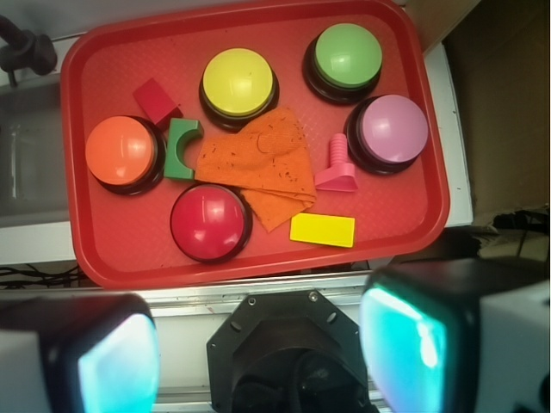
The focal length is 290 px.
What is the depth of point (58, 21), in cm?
30.2
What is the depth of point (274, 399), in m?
0.208
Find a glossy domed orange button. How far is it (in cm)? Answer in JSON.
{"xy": [120, 151], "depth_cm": 27.6}
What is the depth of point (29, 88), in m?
0.321
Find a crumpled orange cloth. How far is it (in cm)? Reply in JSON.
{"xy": [258, 164], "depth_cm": 28.6}
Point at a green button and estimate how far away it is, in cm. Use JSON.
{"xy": [348, 58], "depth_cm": 28.6}
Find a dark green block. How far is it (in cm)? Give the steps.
Position in the image: (182, 149)
Edge pixels: (179, 179), (187, 119)
Apparent size = sqrt((187 - 179)^2 + (179 - 119)^2) = 61 px
Actual size ≈ 6.0 cm
Distance = focal length * actual size / apparent size = 290 * 6.0 / 61 = 28.5 cm
